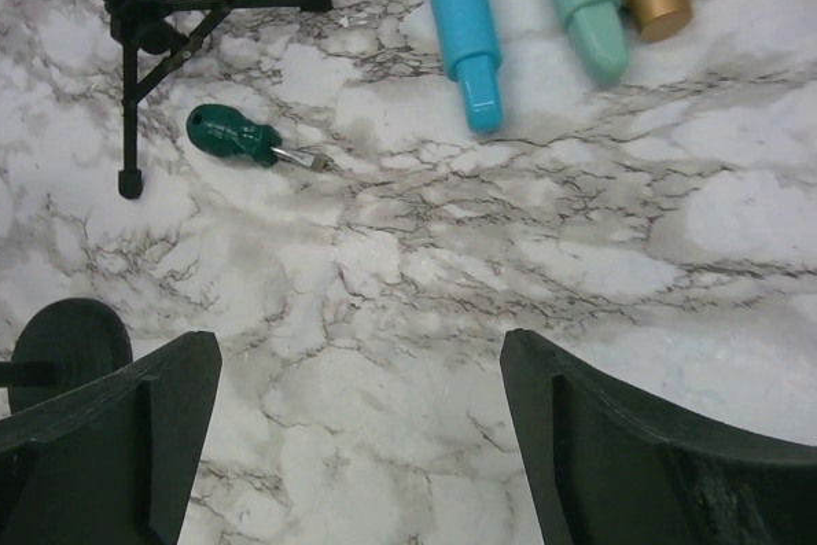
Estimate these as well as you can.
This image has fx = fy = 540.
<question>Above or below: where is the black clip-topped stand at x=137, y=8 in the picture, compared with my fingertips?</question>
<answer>Above.</answer>
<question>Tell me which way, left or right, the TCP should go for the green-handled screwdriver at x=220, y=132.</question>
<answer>Left.</answer>
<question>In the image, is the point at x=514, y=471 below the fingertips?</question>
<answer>Yep.</answer>
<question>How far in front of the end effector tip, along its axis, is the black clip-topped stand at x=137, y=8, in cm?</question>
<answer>Roughly 25.9 centimeters.</answer>
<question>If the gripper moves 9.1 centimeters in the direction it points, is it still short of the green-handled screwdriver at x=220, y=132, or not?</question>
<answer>Yep.</answer>
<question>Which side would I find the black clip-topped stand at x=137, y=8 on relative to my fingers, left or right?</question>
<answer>Left.</answer>
